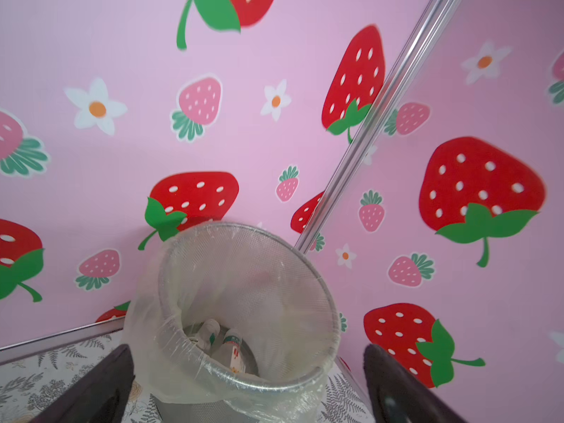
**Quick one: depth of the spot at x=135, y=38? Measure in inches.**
9.8

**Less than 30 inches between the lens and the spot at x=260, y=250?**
yes

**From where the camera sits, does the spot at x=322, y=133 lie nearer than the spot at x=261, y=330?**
no

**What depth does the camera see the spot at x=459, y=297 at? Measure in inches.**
19.8

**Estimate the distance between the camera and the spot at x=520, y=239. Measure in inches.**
17.7

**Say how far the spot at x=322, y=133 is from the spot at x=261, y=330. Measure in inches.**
16.0

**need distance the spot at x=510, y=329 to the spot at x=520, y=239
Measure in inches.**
5.8

